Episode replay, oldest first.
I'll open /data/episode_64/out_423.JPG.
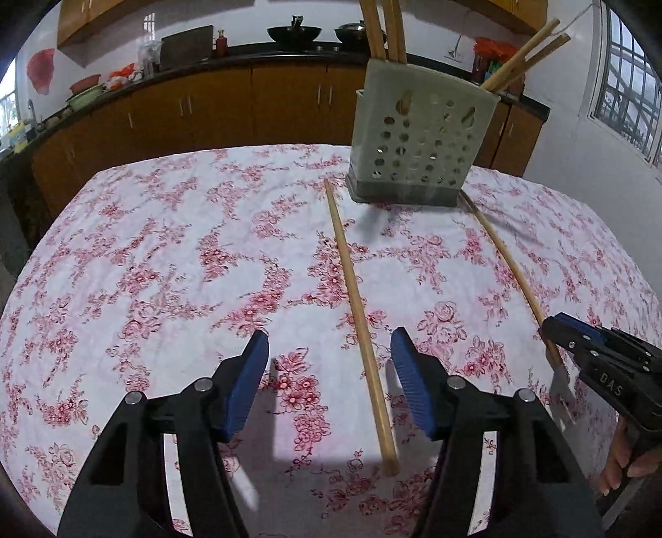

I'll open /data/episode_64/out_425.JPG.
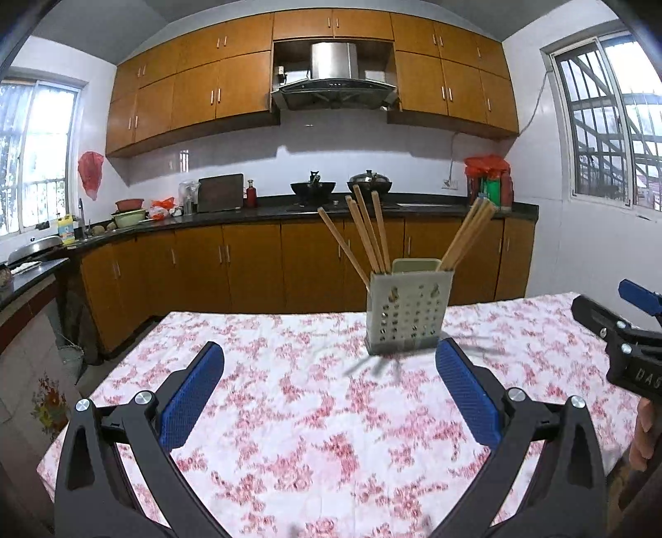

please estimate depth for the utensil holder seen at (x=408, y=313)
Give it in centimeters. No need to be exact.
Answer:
38 cm
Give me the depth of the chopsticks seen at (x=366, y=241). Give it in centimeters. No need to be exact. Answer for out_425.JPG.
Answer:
33 cm
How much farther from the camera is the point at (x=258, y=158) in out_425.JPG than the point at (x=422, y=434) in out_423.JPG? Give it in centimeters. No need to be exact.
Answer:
180 cm
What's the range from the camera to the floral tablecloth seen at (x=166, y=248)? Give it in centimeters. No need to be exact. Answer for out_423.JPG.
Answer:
19 cm
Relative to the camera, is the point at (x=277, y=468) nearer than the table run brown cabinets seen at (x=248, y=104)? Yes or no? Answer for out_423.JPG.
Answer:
yes
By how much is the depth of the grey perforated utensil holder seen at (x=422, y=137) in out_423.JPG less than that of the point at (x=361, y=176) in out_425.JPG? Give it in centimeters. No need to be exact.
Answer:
145 cm
